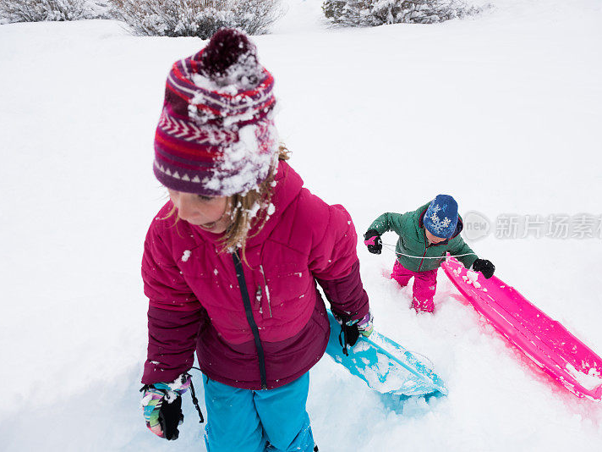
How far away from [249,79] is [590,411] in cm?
266

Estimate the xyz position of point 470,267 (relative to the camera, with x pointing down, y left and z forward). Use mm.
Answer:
(291, -1201, 2413)

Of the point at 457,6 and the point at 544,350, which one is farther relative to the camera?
the point at 457,6

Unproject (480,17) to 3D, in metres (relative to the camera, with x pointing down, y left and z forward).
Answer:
(-4.28, -3.69, 6.98)

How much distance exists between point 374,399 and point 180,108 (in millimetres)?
2072

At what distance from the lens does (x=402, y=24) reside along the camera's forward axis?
22.3ft

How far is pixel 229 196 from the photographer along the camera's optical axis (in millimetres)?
958

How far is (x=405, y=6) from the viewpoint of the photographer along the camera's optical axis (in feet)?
24.1

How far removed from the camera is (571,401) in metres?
2.05

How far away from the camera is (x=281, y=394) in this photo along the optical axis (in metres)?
1.51

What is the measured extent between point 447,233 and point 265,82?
5.68 feet

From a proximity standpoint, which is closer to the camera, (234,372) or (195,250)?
(195,250)

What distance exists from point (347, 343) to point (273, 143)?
1.15 metres

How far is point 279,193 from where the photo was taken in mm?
1051

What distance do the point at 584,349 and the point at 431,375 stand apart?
1.14m

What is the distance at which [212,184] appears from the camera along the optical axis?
0.86m

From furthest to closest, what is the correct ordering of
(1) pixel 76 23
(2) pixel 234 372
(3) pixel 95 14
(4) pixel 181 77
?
(3) pixel 95 14 → (1) pixel 76 23 → (2) pixel 234 372 → (4) pixel 181 77

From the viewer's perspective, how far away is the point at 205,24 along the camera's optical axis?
638 cm

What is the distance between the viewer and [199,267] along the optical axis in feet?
3.72

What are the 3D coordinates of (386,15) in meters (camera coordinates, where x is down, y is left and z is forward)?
(-4.53, -1.85, 7.40)

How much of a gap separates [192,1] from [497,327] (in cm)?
679

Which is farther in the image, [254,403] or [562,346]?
[562,346]

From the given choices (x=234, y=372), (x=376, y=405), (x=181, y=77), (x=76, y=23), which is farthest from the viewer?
(x=76, y=23)
